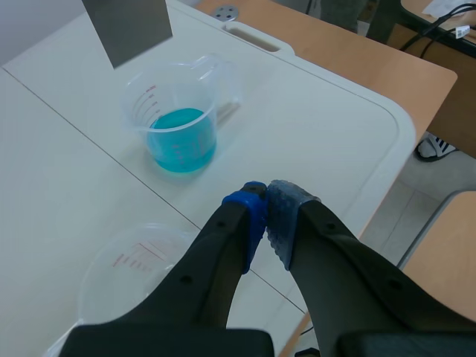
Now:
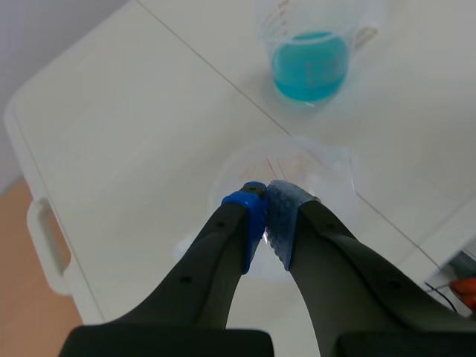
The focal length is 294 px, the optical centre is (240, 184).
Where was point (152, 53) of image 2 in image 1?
[23, 129]
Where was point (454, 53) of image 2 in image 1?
[300, 123]
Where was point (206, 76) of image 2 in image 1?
[85, 152]
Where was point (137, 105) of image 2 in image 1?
[7, 188]
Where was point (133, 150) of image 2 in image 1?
[3, 240]
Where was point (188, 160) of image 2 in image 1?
[70, 244]
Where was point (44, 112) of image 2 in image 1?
out of view
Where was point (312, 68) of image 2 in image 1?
[182, 147]
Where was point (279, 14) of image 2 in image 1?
[148, 97]
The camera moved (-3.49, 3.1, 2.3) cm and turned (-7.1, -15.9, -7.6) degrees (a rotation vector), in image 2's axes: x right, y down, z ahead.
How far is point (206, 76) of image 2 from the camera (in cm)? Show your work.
Same point in image 1: (85, 152)
Lens distortion: small
Corrected for the turn = (85, 152) rotated by (7.1, 15.9, 7.6) degrees = (183, 105)
Shift in y = 105 - 76 = 29 px
Pixels from centre = 105 - 184 = -79 px
Depth = (focal length * move down - pixels from centre * move ahead) / shift = (294 * 3.1 - (-79) * 2.3) / 29 = (911.4 - (-181.7)) / 29 = 1093.1 / 29 = 37.7 cm
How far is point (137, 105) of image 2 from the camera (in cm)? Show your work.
Same point in image 1: (7, 188)
Lens distortion: small
Corrected for the turn = (7, 188) rotated by (7.1, 15.9, 7.6) degrees = (120, 132)
Shift in y = 132 - 105 = 27 px
Pixels from centre = 132 - 184 = -52 px
Depth = (focal length * move down - pixels from centre * move ahead) / shift = (294 * 3.1 - (-52) * 2.3) / 27 = (911.4 - (-119.6)) / 27 = 1031 / 27 = 38.2 cm
